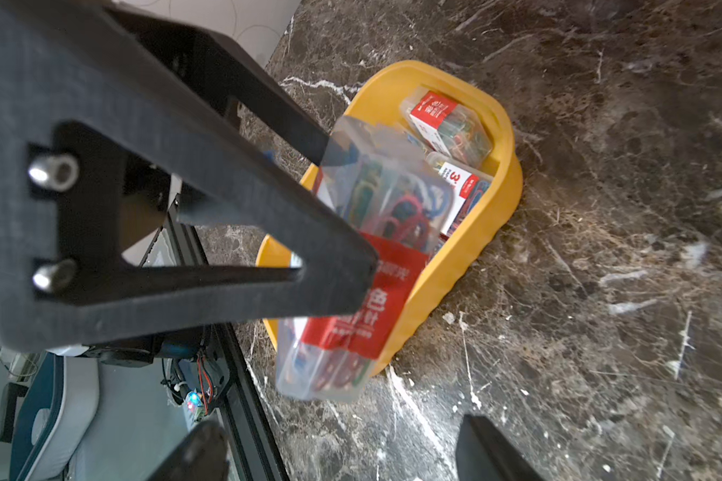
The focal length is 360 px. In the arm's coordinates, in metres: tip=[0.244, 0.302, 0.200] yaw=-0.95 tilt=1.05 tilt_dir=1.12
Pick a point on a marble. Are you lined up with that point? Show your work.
Marble: at (646, 330)
Where the gripper would land if lowered vertically: (537, 415)
Offset right in the picture ≈ 0.066 m
Offset up in the picture ≈ 0.043 m
Picture right, in the arm's axes = (cos(yaw), sin(yaw)) = (cos(-0.95), sin(-0.95)) = (0.582, -0.813)
Picture up, in the arm's axes = (-sin(yaw), cos(yaw)) = (0.813, 0.582)
Move = offset right × picture right + offset up × picture up = 0.066 × (0.582, -0.813) + 0.043 × (0.813, 0.582) = (0.073, -0.029) m
New position = tip + move = (0.244, 0.302) + (0.073, -0.029) = (0.317, 0.273) m
Distance to move = √(0.073² + (-0.029)²) = 0.079 m
Lined up (within 0.02 m)? 0.079 ≥ 0.02, so no
